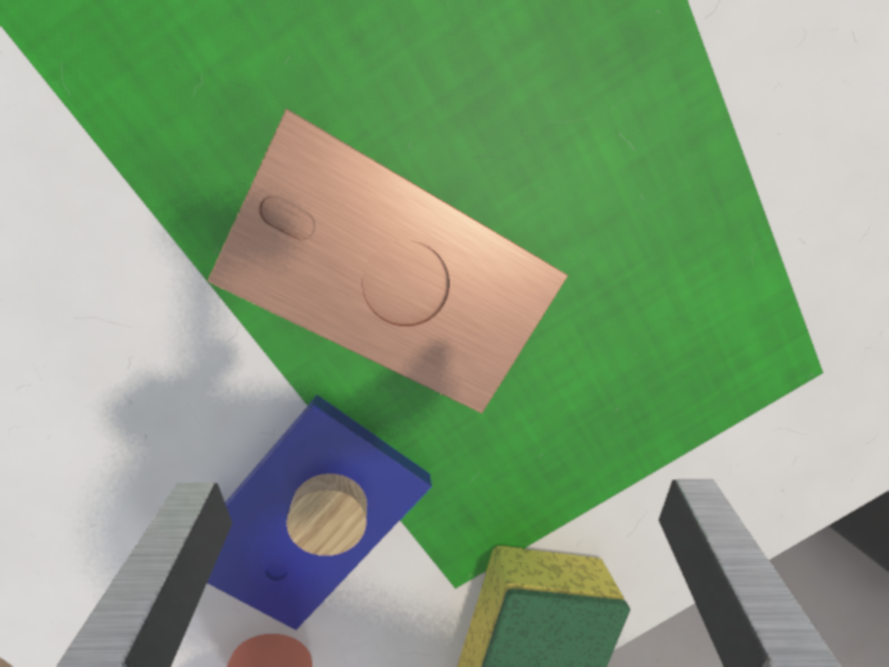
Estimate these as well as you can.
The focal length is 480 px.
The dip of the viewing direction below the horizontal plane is 72°.
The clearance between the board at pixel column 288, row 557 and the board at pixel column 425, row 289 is 3.6 centimeters.
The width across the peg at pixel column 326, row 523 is 3.9 centimeters.
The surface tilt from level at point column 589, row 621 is 0°.
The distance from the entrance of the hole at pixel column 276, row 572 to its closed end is 0.3 centimeters.
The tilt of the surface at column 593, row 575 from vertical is 0°.
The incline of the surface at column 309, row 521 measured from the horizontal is 0°.
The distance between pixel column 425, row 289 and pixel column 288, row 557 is 16.5 centimeters.
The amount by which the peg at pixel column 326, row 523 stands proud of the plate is 1.4 centimeters.
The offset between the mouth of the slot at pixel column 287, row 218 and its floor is 0.5 centimeters.
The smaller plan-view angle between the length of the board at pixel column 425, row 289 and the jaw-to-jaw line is 30°.
